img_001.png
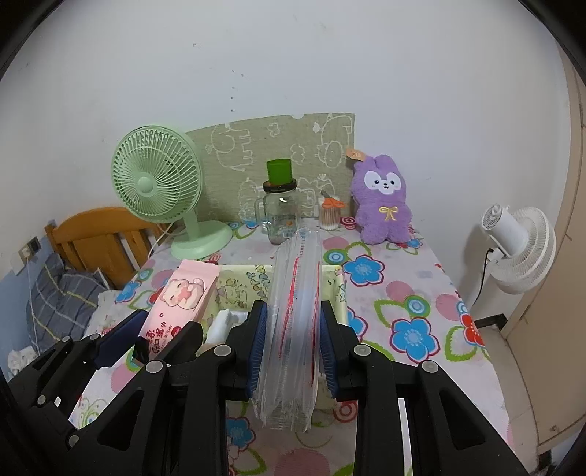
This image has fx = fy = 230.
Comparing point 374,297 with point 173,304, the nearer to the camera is point 173,304.
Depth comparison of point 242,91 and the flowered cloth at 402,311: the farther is point 242,91.
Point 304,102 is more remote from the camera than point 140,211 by 6.6 centimeters.
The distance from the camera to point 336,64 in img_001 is 39.5 centimeters.
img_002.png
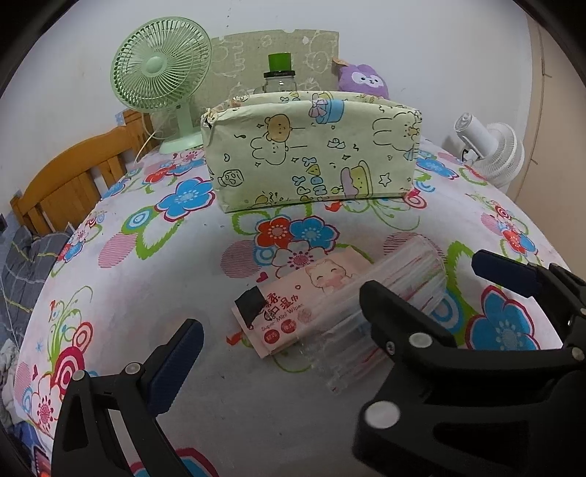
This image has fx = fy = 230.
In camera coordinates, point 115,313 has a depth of 13.3 centimeters.
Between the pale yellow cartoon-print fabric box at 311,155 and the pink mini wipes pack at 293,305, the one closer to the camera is the pink mini wipes pack.
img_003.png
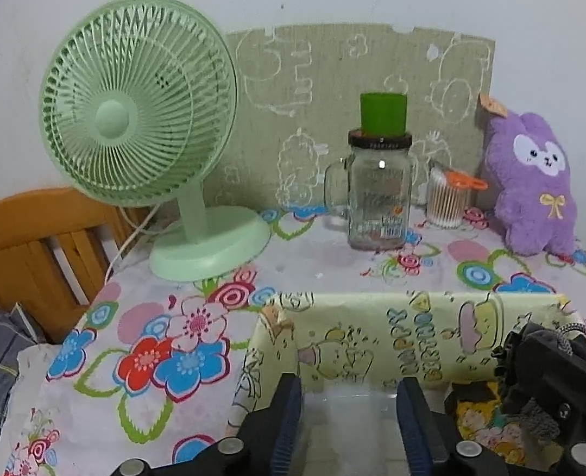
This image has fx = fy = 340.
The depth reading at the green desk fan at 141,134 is 26.7 centimeters.
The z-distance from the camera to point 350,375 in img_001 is 7.0 centimeters.
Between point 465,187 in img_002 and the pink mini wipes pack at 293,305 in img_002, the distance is 30.7 centimeters.
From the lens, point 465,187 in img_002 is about 24.9 centimeters away.
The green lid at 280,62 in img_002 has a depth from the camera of 35.7 centimeters.
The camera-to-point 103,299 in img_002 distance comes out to 14.2 centimeters.
